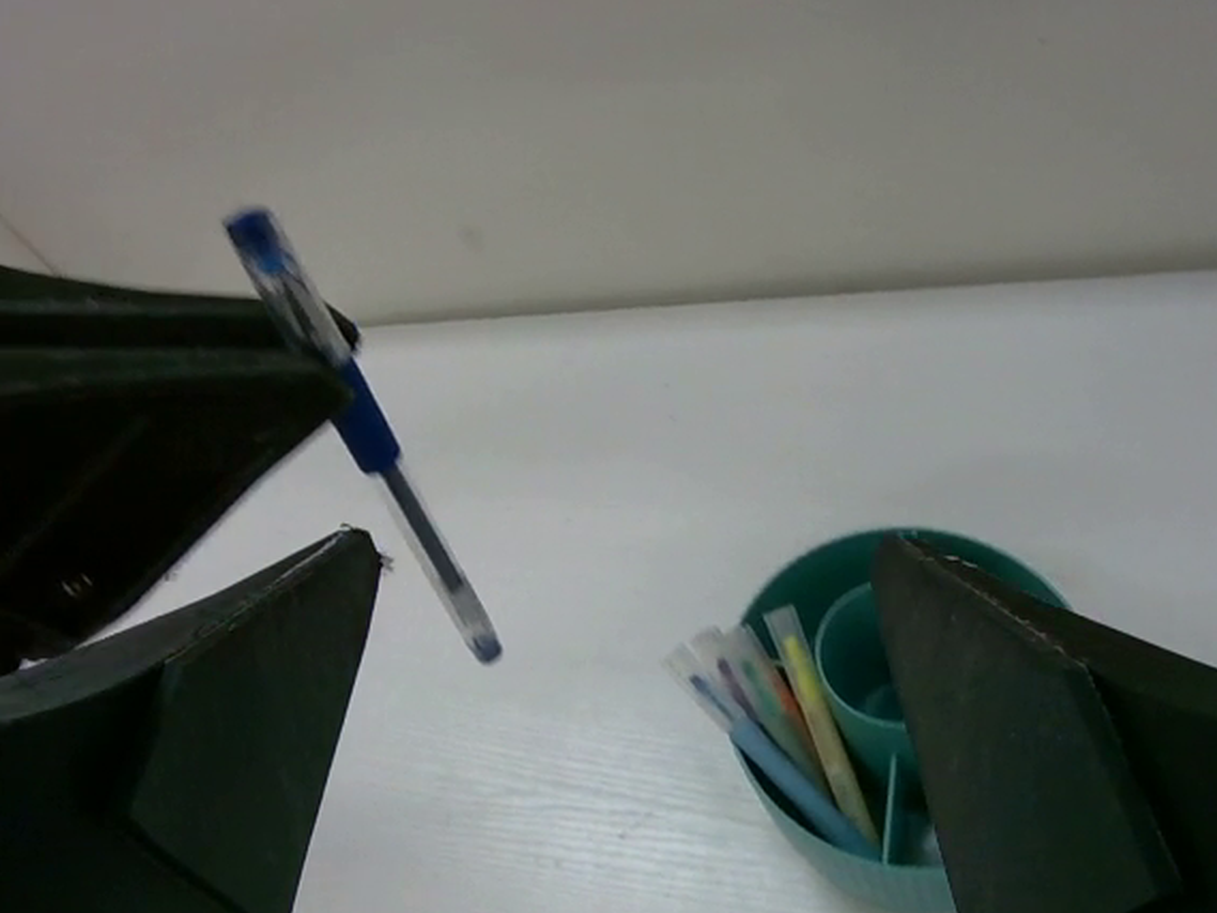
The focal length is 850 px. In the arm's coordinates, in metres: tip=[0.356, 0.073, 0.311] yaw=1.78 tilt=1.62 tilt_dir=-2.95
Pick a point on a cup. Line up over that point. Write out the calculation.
Cup: pixel (901, 884)
Where the gripper would land: below the image
Offset right in the image ≈ 0.033 m
Offset up in the image ≈ 0.004 m
Image right, in the arm's axes = (cos(yaw), sin(yaw)) = (cos(1.78), sin(1.78)) = (-0.208, 0.978)
Image up, in the arm's axes = (-sin(yaw), cos(yaw)) = (-0.978, -0.208)
Move = offset right × image right + offset up × image up = 0.033 × (-0.208, 0.978) + 0.004 × (-0.978, -0.208) = (-0.011, 0.031) m
New position = tip + move = (0.356, 0.073) + (-0.011, 0.031) = (0.345, 0.104) m
Distance to move = √((-0.011)² + 0.031²) = 0.033 m
Lined up before moving (within 0.02 m)? 0.033 ≥ 0.02, so no
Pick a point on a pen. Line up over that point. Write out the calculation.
Pen: pixel (364, 435)
Where the gripper would land: below the image
Offset right in the image ≈ -0.054 m
Offset up in the image ≈ 0.035 m
Image right, in the arm's axes = (cos(yaw), sin(yaw)) = (cos(1.78), sin(1.78)) = (-0.208, 0.978)
Image up, in the arm's axes = (-sin(yaw), cos(yaw)) = (-0.978, -0.208)
Move = offset right × image right + offset up × image up = -0.054 × (-0.208, 0.978) + 0.035 × (-0.978, -0.208) = (-0.023, -0.060) m
New position = tip + move = (0.356, 0.073) + (-0.023, -0.060) = (0.333, 0.013) m
Distance to move = √((-0.023)² + (-0.060)²) = 0.064 m
Lined up before moving (within 0.02 m)? 0.064 ≥ 0.02, so no
